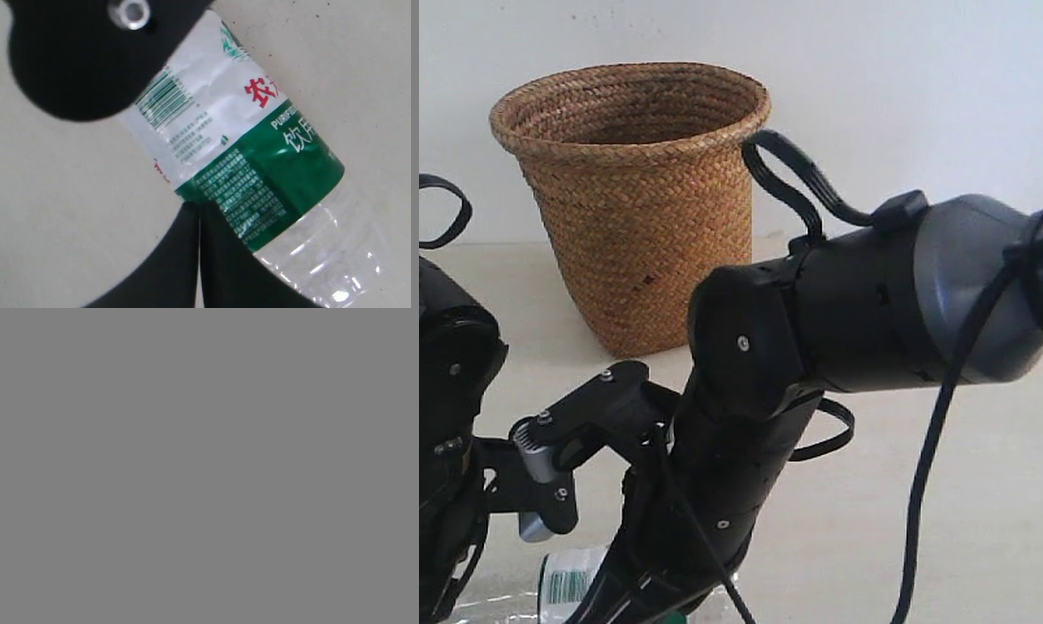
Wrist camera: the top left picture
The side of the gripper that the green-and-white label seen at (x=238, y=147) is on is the right.
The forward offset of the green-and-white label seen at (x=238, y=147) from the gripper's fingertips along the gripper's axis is 1 cm.
